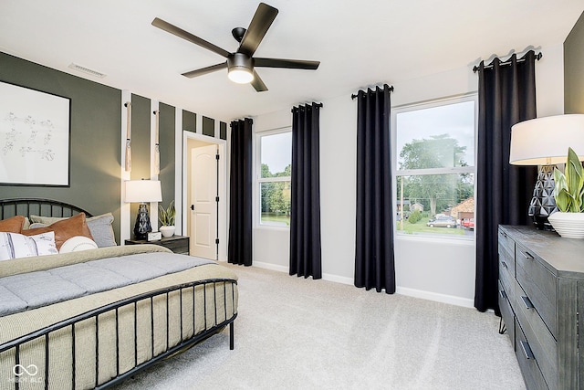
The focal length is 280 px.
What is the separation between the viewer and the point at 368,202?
346 cm

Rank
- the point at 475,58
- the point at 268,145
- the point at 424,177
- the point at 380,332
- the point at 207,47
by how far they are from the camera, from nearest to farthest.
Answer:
the point at 207,47 < the point at 380,332 < the point at 475,58 < the point at 424,177 < the point at 268,145

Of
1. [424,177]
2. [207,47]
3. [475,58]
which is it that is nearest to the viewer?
[207,47]

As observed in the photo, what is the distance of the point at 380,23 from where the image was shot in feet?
7.41

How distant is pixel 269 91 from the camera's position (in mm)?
3732

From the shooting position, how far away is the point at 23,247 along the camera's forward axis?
2.05 metres

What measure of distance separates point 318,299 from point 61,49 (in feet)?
11.6

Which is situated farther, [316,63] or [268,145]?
[268,145]

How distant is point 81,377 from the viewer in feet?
4.23

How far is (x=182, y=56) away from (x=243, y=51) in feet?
3.36

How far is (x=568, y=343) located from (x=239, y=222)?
13.9 feet

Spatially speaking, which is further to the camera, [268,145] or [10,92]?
[268,145]

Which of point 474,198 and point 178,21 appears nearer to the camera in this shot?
point 178,21

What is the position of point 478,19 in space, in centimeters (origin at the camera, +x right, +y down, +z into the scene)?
(145, -136, 221)

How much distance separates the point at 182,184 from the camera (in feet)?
14.4

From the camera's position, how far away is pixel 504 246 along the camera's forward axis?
7.20ft

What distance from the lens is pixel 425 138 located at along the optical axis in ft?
11.0

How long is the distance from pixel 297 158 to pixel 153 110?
83.5 inches

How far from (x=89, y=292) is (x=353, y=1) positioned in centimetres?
244

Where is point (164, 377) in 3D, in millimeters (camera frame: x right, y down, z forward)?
(-802, 1149, 1795)

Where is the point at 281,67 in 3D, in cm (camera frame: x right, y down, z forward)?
(-8, -102, 228)

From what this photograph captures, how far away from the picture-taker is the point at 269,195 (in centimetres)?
476

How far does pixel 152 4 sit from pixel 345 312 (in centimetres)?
305
